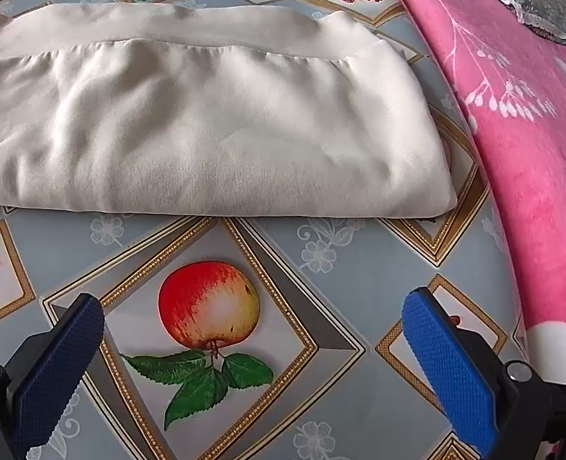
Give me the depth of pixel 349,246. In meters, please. 0.242 meters.
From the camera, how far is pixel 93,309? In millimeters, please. 97 millimeters.
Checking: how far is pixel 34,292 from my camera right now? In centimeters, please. 18.2 centimeters.
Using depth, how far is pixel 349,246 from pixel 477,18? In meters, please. 0.494 meters.
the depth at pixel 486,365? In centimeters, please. 7.2 centimeters.
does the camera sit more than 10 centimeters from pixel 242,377 Yes.
